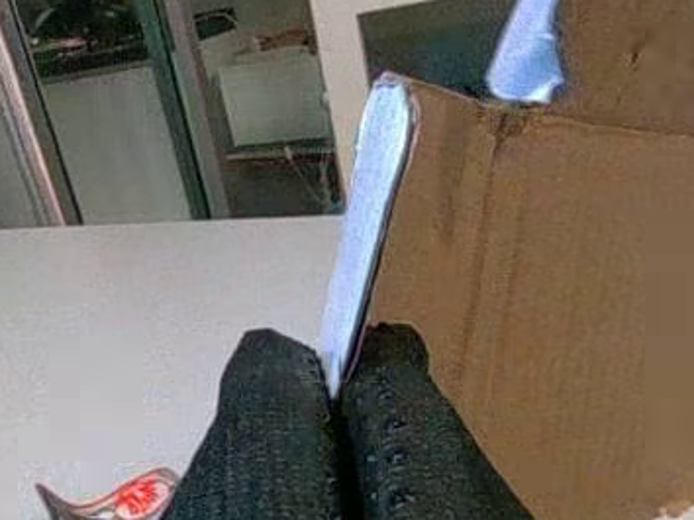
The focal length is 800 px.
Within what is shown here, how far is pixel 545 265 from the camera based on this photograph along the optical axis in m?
0.144

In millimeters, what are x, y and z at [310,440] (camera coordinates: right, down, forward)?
(-3, 16, 71)

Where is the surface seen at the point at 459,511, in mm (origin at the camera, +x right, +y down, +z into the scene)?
(9, 20, 62)

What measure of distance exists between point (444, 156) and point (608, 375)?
9.0 centimetres

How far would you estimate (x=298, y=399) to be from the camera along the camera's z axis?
7.7cm

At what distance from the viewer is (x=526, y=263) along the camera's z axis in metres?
0.140

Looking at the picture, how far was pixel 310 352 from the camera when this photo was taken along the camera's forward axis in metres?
0.089

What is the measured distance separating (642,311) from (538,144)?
0.209 feet

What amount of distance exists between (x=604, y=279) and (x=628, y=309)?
0.59 inches

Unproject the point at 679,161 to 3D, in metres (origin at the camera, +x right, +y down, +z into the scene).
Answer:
(0.067, -0.020, 0.168)

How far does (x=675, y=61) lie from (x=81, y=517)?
27.5 cm

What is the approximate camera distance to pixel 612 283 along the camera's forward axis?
0.534ft

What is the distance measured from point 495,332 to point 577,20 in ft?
0.169

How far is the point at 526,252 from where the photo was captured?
13.8cm

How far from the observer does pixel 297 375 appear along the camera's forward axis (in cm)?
8.2

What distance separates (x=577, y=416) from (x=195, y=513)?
12.4 cm

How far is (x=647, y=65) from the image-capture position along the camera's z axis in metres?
0.141

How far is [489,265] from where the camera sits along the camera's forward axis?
0.433 feet
